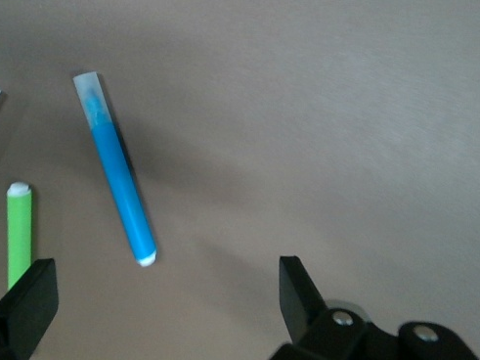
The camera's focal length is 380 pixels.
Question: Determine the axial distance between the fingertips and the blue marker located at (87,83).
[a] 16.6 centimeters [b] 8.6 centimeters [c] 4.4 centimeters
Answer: b

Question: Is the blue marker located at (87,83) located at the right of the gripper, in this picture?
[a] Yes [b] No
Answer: b

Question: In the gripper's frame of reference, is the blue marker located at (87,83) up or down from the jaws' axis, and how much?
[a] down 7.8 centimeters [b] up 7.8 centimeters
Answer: b

